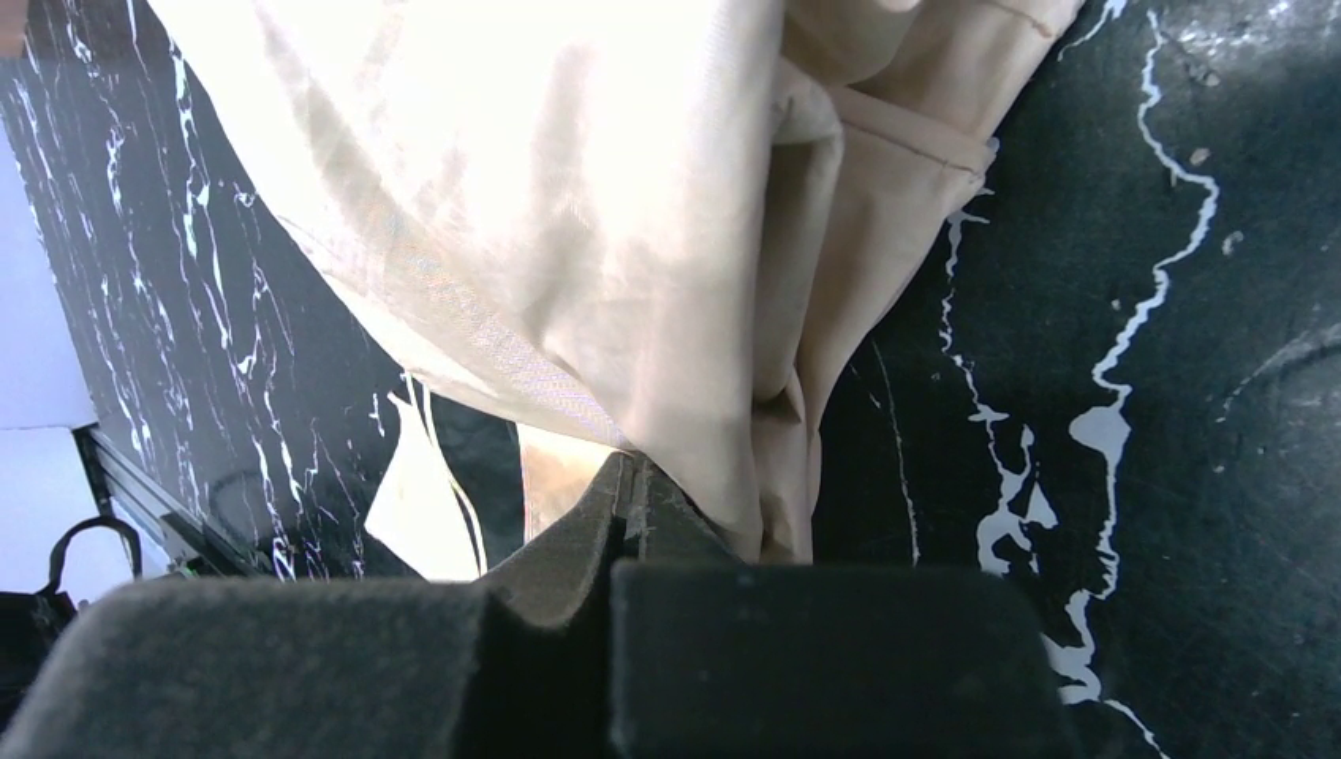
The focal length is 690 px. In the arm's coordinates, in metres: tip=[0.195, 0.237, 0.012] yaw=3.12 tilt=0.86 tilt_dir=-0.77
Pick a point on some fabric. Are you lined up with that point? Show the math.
Fabric: pixel (612, 196)
Going straight down, the gripper lands at: (654, 458)
Offset right in the picture ≈ 0.015 m, after correcting for the viewing angle (in raw pixels, the point is left of the landing spot)
Offset up in the picture ≈ 0.058 m
Picture right, in the arm's axes = (cos(yaw), sin(yaw)) = (cos(3.12), sin(3.12)) = (-1.000, 0.022)
Picture up, in the arm's axes = (-sin(yaw), cos(yaw)) = (-0.022, -1.000)
Move = offset right × picture right + offset up × picture up = 0.015 × (-1.000, 0.022) + 0.058 × (-0.022, -1.000) = (-0.016, -0.058) m
Goal = tip + move = (0.195, 0.237) + (-0.016, -0.058) = (0.179, 0.179) m
Distance to move = √((-0.016)² + (-0.058)²) = 0.060 m
Lined up (within 0.02 m)? 0.060 ≥ 0.02, so no
